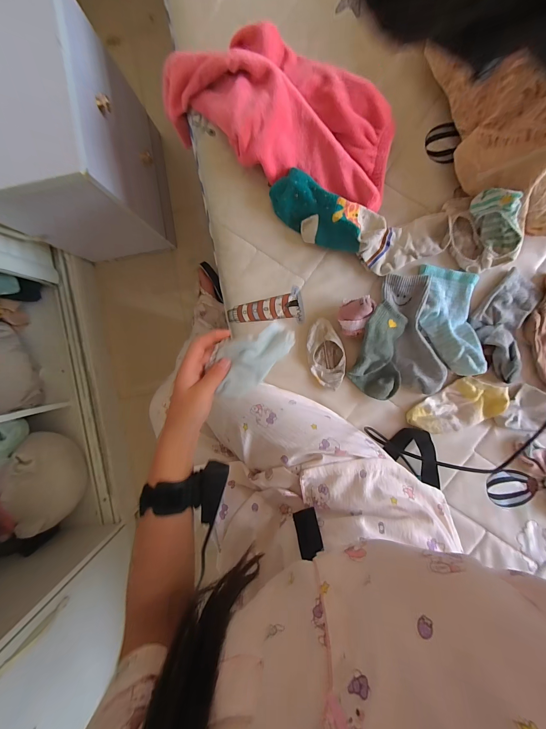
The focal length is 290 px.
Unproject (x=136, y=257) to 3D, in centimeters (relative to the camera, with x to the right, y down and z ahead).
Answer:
(-52.7, -41.4, 110.9)

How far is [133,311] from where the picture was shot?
45.47 inches

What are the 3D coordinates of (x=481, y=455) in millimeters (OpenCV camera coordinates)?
(367, 161, 506)

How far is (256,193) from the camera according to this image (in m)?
0.519

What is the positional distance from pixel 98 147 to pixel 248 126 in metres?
0.366

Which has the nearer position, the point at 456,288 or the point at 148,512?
the point at 148,512

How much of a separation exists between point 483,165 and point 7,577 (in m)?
1.367

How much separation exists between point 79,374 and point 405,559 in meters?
0.997

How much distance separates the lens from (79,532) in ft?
2.992

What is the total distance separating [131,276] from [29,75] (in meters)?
0.591

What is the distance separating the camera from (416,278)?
1.607 feet

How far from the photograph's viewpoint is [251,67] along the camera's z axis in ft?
1.470

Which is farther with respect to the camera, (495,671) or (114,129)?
(114,129)

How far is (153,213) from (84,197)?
0.577 feet

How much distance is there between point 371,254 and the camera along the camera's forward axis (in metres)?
0.500

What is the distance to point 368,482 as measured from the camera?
40.8 cm

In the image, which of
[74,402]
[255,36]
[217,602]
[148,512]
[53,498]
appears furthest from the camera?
[74,402]

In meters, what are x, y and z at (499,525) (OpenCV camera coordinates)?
(0.401, 0.284, 0.507)

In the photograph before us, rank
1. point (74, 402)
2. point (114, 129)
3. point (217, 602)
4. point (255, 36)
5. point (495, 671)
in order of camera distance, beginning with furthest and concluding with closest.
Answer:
point (74, 402)
point (114, 129)
point (255, 36)
point (217, 602)
point (495, 671)

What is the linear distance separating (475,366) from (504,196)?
9.86 inches

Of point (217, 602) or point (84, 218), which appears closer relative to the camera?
point (217, 602)

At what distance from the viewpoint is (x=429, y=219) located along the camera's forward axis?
483 mm

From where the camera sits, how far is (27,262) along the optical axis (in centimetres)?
81.7
